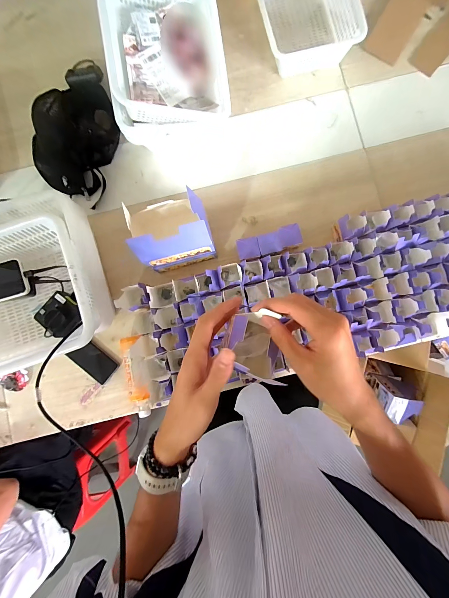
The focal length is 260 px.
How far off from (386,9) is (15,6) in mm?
1222

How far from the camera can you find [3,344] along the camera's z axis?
2.053 ft

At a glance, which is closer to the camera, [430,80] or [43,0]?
[430,80]

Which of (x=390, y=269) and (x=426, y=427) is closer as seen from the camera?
(x=390, y=269)

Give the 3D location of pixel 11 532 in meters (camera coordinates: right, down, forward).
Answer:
(-0.629, 0.696, 0.823)

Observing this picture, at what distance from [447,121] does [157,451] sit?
112.2 cm

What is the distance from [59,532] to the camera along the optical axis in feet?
2.96

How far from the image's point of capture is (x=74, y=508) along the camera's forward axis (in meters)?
1.00

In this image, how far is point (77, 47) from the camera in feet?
2.97

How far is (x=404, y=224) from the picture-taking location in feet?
2.19

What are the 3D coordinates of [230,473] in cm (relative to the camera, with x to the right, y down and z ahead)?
(1.1, 26.8, 40.2)

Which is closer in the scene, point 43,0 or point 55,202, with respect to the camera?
point 55,202

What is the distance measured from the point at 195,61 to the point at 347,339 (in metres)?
0.77

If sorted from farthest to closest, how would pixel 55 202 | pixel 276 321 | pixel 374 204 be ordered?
pixel 374 204 > pixel 55 202 > pixel 276 321

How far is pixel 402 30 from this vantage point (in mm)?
764

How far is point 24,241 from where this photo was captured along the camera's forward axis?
56.7 centimetres

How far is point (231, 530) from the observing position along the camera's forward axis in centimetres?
29.2

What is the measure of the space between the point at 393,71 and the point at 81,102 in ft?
3.12

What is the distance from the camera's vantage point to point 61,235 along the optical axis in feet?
1.69

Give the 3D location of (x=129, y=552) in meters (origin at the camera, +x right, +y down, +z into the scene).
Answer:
(-0.100, 0.272, 0.288)

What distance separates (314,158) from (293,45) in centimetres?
34.8

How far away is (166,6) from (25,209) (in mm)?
622

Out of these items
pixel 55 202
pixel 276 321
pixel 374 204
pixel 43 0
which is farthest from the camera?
pixel 43 0
